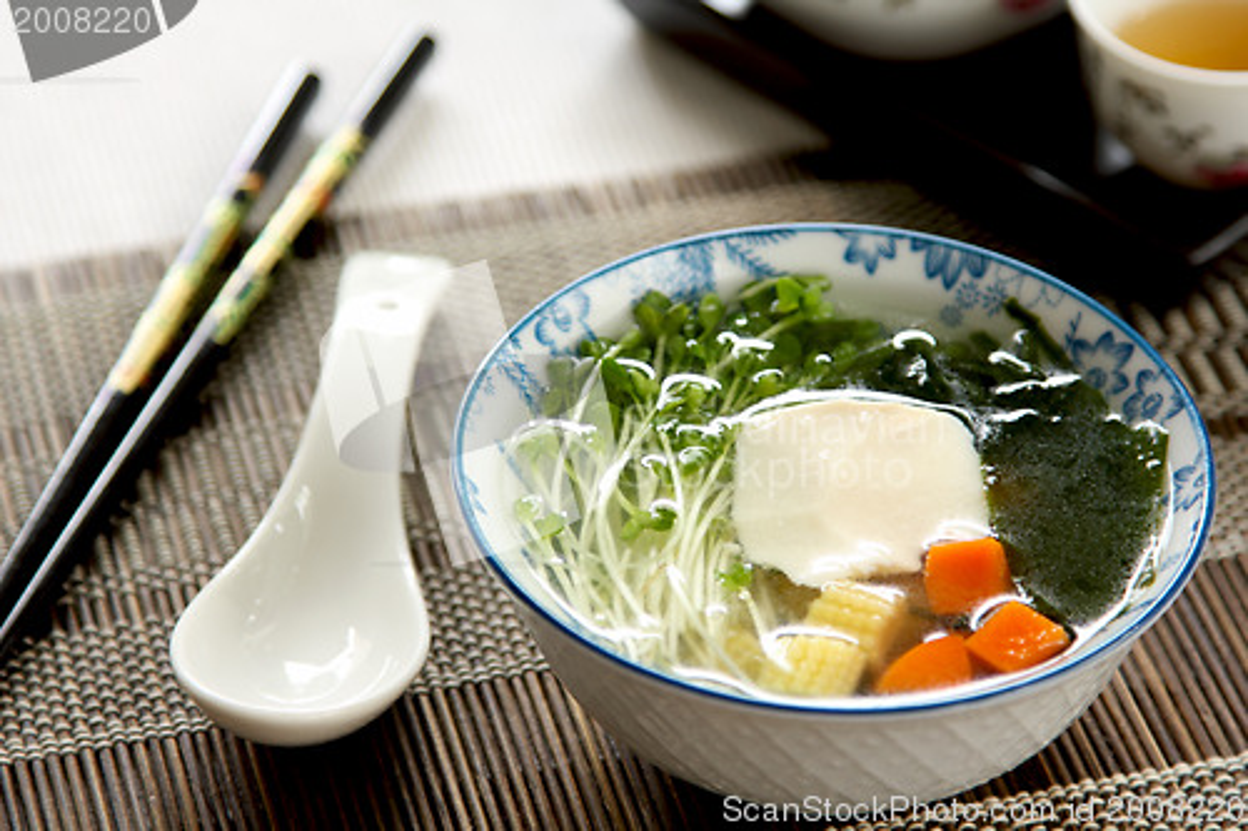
The length of the bowl rim at (854, 702) is about 13 centimetres.
Measured from the camera, the bowl rim at (854, 702) is 37 centimetres away.
The white tofu block is approximately 5 centimetres in width.
